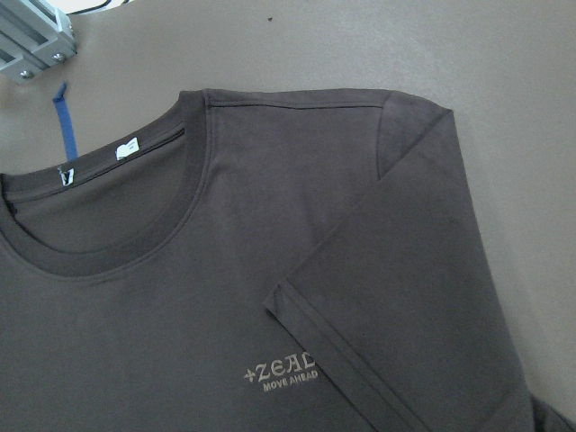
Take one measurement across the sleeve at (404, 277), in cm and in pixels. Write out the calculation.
Physical size ≈ 13.3 cm
Endpoints: (273, 314), (484, 256)
Size in the image = √((484 − 273)² + (314 − 256)²) = 219 px
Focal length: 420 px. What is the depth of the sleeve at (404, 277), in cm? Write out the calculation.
Depth = focal length × physical size / size in the image = 420 × 13.3 / 219 = 25.5 cm
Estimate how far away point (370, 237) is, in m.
0.264
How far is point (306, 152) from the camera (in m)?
0.288
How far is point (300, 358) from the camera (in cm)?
25.9
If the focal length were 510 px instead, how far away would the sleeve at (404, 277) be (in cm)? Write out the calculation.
Depth = focal length × physical size / size in the image = 510 × 13.3 / 219 = 31.0 cm
